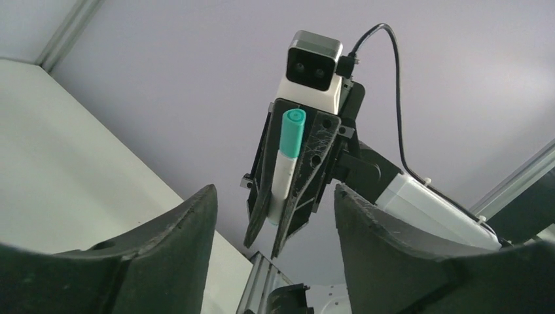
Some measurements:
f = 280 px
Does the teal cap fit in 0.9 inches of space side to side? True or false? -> True.
